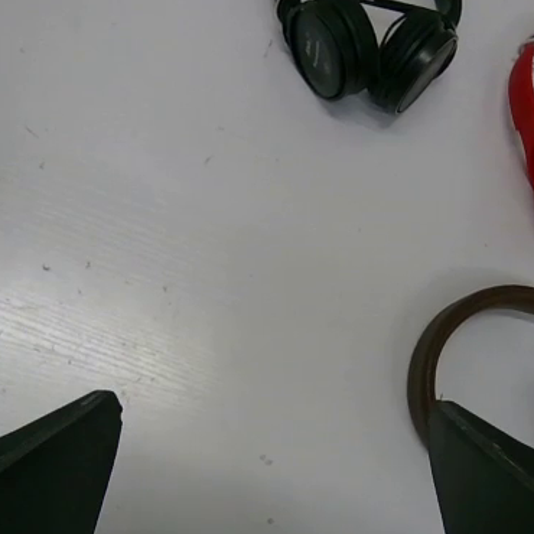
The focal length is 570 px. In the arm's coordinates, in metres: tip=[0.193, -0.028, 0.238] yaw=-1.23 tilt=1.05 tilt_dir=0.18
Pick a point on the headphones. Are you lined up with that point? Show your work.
Headphones: pixel (329, 35)
Spot straight below the gripper: (191, 420)
Gap right in the image ≈ 0.075 m
Gap up in the image ≈ 0.247 m
Image right, in the arm's axes = (cos(yaw), sin(yaw)) = (cos(-1.23), sin(-1.23)) = (0.334, -0.942)
Image up, in the arm's axes = (-sin(yaw), cos(yaw)) = (0.942, 0.334)
Move = gap right * image right + gap up * image up = 0.075 * (0.334, -0.942) + 0.247 * (0.942, 0.334) = (0.258, 0.012) m
New position = tip + move = (0.193, -0.028) + (0.258, 0.012) = (0.451, -0.016) m
Length of the move = sqrt(0.258^2 + 0.012^2) = 0.258 m
Lined up (within 0.02 m)? 0.258 >= 0.02, so no
